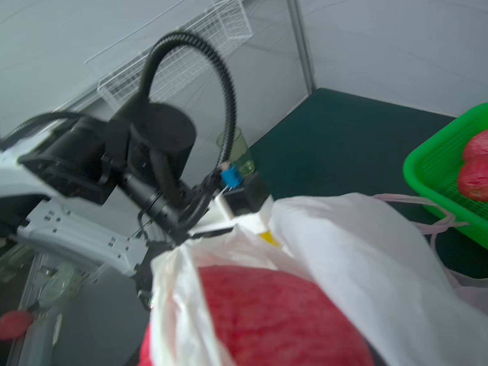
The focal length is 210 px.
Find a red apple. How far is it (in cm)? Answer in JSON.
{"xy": [487, 174], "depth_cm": 36.2}
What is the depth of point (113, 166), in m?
0.230
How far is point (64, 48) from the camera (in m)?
0.481
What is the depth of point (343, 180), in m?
0.549
